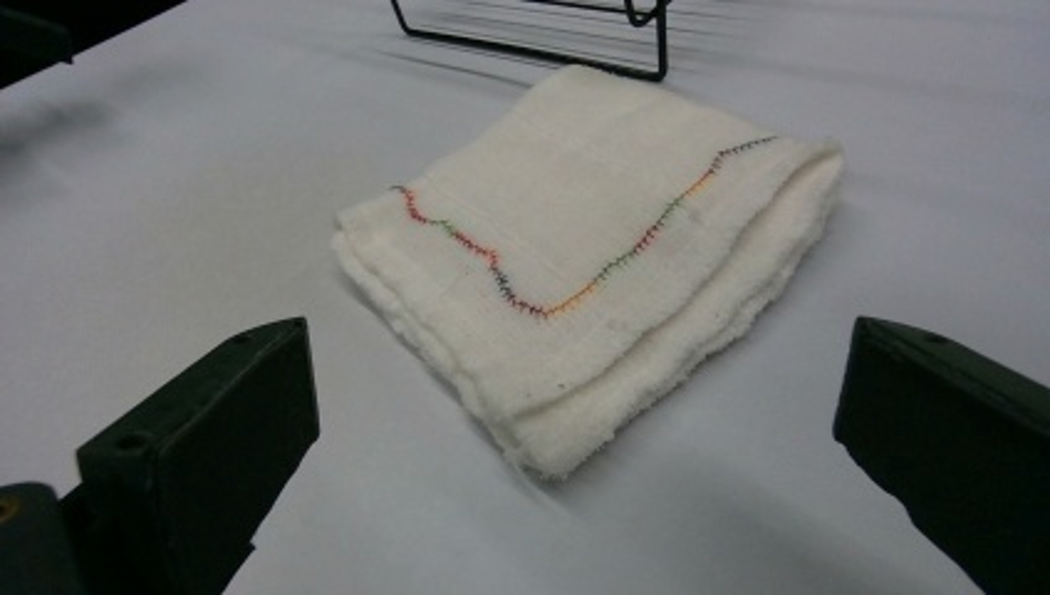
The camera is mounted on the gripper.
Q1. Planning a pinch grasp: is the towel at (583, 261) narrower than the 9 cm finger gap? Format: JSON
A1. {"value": false}

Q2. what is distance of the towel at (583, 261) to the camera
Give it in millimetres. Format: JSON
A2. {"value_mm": 178}

